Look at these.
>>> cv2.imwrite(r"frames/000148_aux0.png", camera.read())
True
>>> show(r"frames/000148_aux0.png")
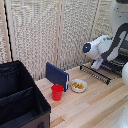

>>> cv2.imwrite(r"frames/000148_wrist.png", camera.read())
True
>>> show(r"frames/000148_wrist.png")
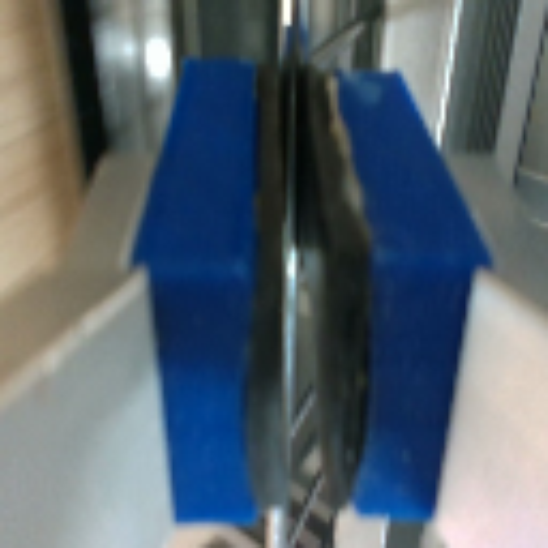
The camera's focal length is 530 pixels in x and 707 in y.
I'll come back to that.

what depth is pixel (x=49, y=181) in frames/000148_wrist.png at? 16.1 cm
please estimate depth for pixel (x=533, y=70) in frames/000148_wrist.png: 30.5 cm
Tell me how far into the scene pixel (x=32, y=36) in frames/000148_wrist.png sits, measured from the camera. 14.5 cm
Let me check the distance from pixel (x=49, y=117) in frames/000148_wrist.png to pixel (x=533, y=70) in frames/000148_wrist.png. 26.5 cm
